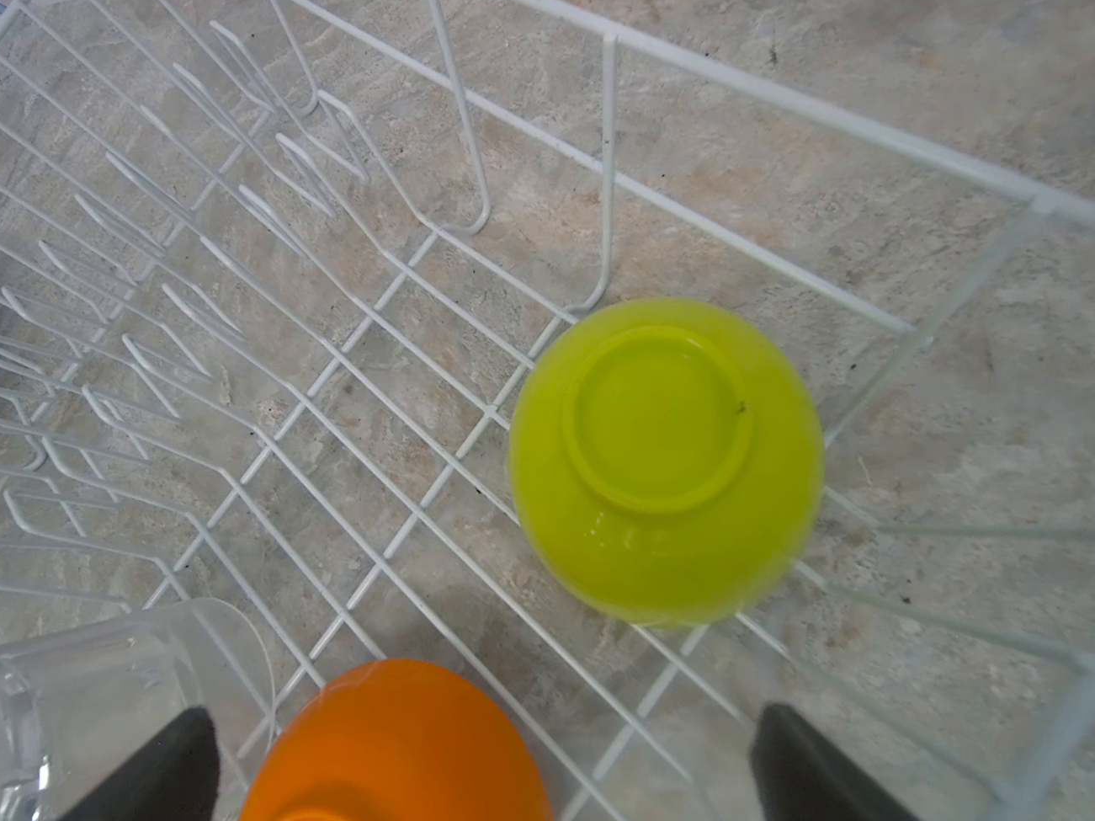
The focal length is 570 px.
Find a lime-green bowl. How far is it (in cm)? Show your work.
Position in the image: (667, 453)
Edges: (509, 463), (824, 463)
Size in the image = 824 - 509 = 315 px
Actual size ≈ 9.7 cm
Depth = focal length * actual size / size in the image = 570 * 9.7 / 315 = 17.6 cm
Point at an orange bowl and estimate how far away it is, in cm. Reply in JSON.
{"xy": [396, 786], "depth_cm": 16.6}
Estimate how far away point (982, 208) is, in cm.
22.9
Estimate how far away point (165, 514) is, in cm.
31.2
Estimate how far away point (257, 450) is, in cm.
30.4
